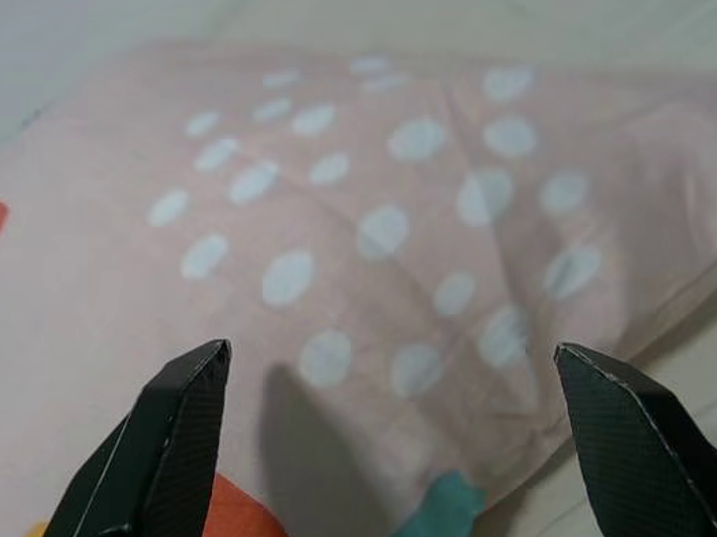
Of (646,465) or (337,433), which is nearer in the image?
(646,465)

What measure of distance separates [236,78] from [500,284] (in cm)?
12.8

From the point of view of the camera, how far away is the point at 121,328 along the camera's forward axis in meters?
0.146

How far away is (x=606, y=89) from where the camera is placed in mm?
167

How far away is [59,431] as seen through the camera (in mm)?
135

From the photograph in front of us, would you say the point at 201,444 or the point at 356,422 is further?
the point at 356,422

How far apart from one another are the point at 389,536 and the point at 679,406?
3.02 inches

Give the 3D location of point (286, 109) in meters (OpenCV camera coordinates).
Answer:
(-0.023, -0.050, 0.177)

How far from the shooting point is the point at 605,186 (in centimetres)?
15.4

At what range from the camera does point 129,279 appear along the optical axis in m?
0.154

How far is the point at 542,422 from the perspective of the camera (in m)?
0.147

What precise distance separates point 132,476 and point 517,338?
0.337 feet

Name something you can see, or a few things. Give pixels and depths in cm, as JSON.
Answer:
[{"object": "pillow", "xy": [366, 209], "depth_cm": 14.8}]

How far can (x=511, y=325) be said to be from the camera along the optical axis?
0.144 metres

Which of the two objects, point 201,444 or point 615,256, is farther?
point 615,256

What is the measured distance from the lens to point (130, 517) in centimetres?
6.5

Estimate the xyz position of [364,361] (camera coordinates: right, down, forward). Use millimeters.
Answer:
(1, 23, 134)

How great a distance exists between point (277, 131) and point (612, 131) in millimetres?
97
